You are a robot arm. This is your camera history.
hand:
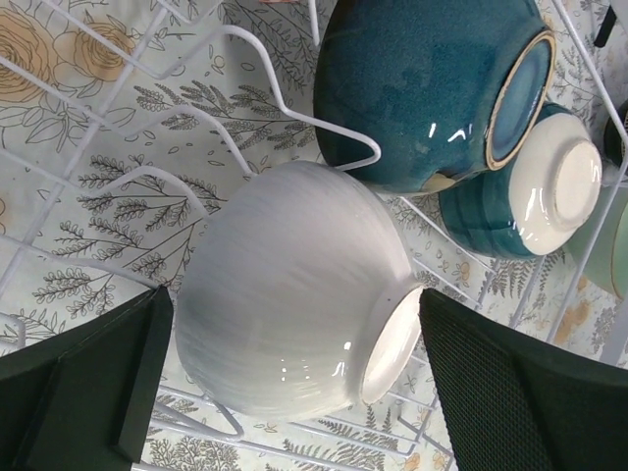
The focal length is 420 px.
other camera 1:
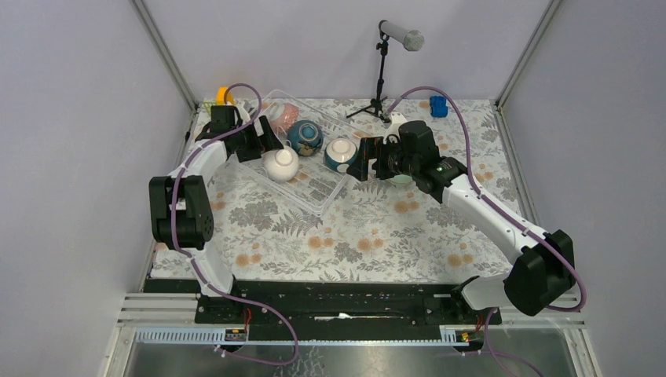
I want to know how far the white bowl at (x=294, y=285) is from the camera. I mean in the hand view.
It's roughly 14.3 cm from the lens.
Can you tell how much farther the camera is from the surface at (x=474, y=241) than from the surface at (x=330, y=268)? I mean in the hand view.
Roughly 14.4 cm farther from the camera.
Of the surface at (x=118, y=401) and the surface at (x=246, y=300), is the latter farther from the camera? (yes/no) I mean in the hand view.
yes
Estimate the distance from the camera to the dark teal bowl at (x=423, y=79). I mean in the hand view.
16.4 cm, roughly.
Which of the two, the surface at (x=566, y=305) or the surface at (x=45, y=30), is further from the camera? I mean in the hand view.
The more distant is the surface at (x=566, y=305).
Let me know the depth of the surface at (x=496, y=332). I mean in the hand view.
The depth is 9.9 cm.
